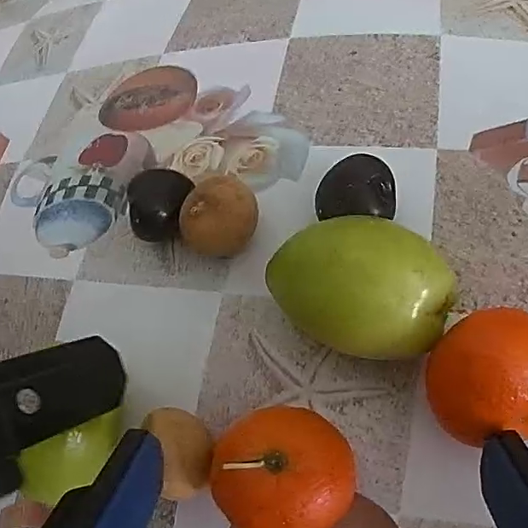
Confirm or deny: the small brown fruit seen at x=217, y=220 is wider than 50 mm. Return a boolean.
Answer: false
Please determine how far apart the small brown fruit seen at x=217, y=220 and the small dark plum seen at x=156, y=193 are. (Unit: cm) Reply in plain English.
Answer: The estimated distance from the small dark plum seen at x=156, y=193 to the small brown fruit seen at x=217, y=220 is 2.9 cm.
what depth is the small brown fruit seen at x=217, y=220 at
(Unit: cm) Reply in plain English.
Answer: The small brown fruit seen at x=217, y=220 has a depth from the camera of 16.1 cm.
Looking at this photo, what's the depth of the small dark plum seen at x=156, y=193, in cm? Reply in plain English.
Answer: From the viewpoint of this photo, the small dark plum seen at x=156, y=193 is 17.2 cm away.
